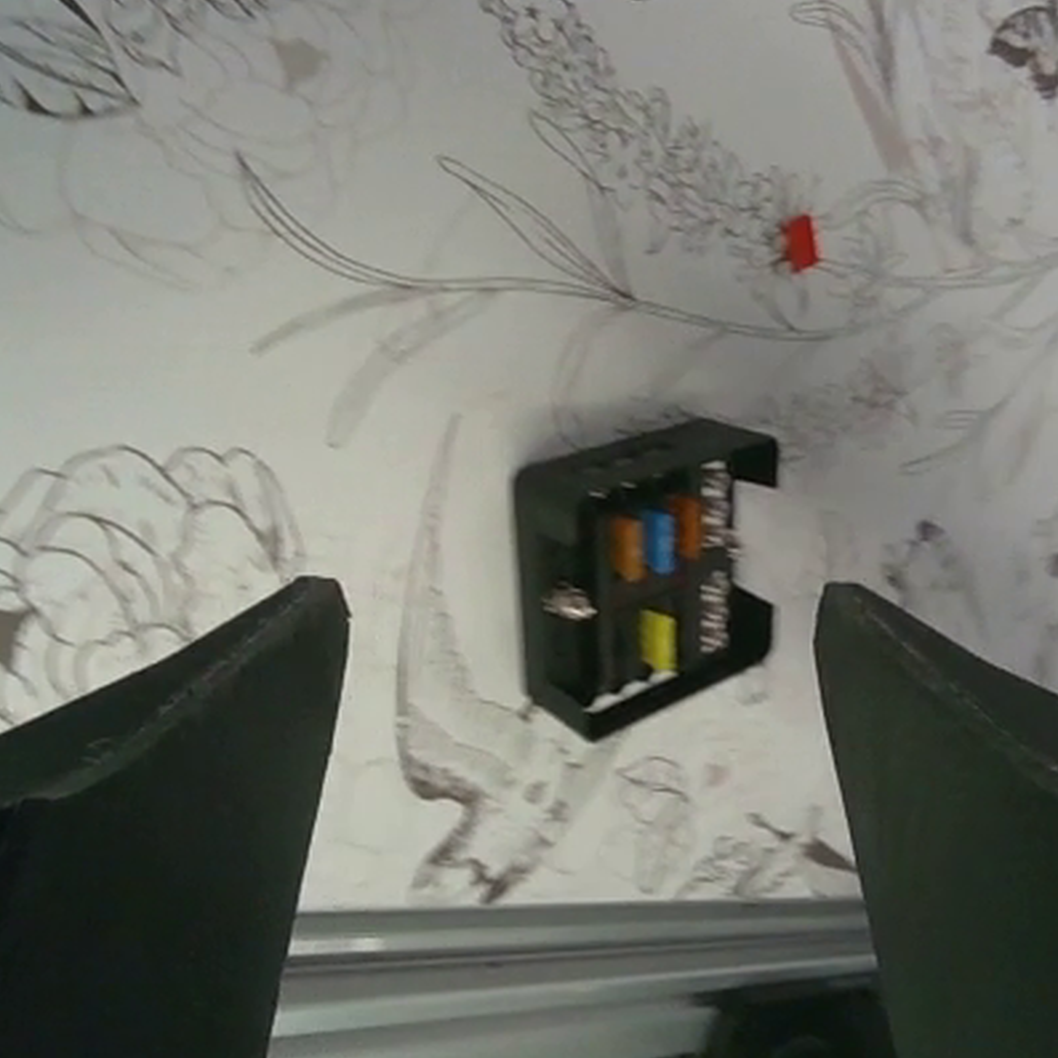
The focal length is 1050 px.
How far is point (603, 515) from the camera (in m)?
0.318
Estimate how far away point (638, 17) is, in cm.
31.3
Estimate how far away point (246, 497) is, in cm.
27.3
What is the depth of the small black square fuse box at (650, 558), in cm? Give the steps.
True size ≈ 9.2 cm
Endpoints: (643, 436), (660, 710)
Size in the image = √((660 - 643)² + (710 - 436)²) = 275 px
Depth = focal length × true size / size in the image = 1050 × 9.2 / 275 = 35.1 cm
